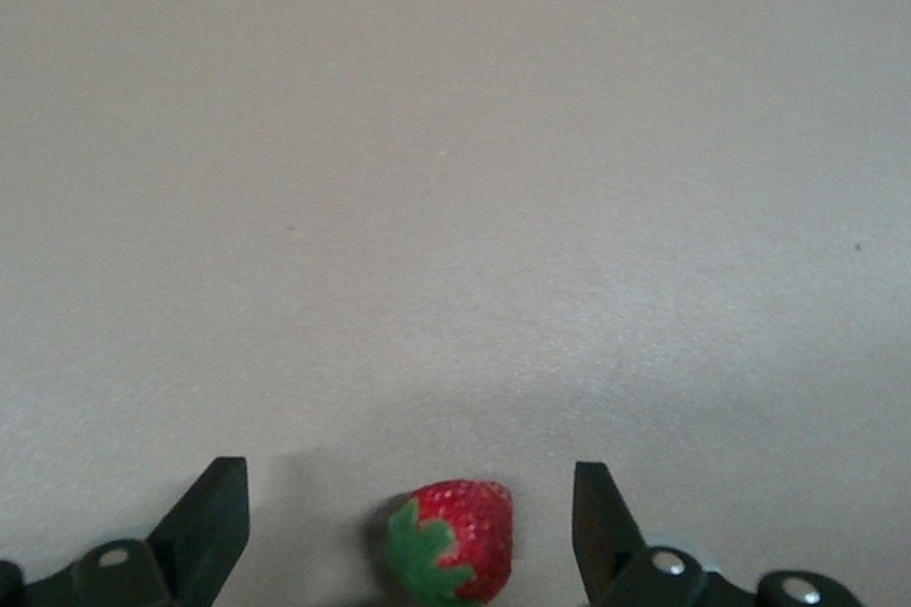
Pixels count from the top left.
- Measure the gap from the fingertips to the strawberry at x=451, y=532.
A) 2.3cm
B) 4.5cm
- A)
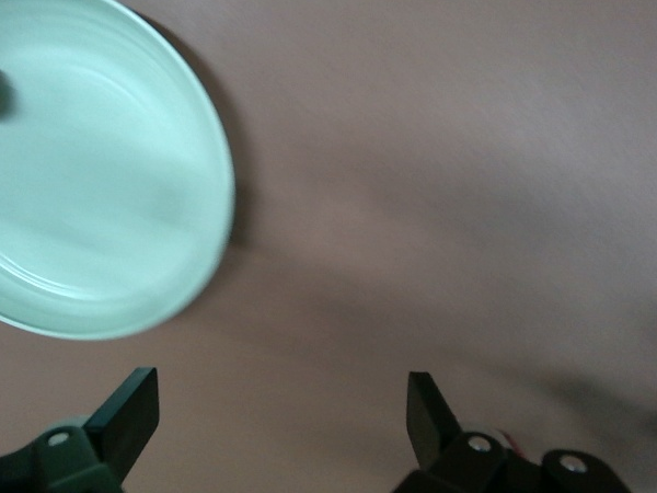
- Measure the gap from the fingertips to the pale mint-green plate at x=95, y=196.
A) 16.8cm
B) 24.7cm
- A)
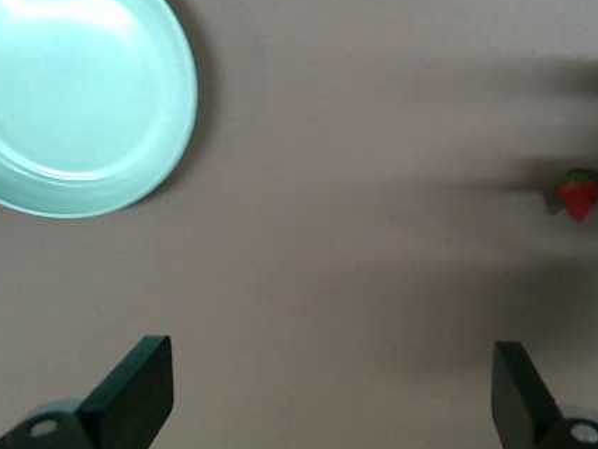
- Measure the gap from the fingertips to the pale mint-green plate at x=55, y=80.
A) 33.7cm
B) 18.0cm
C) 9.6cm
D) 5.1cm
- A)
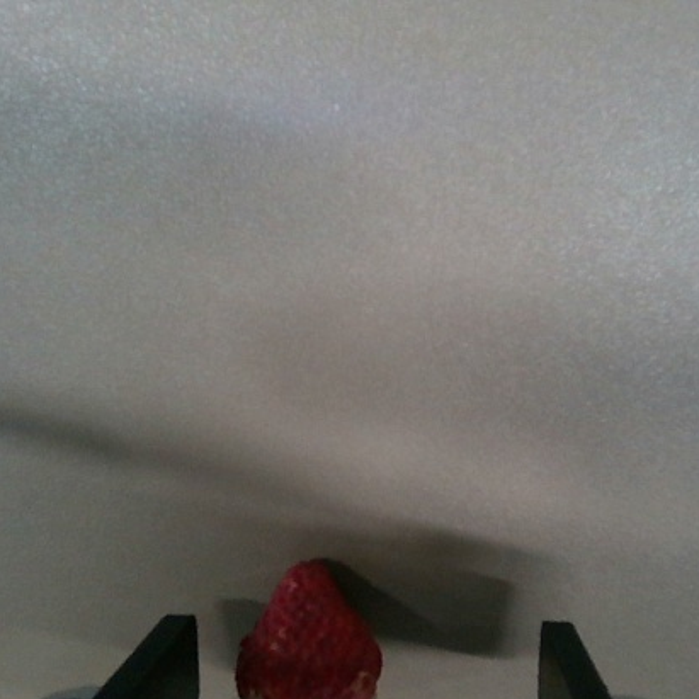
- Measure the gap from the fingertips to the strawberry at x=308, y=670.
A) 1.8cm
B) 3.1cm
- B)
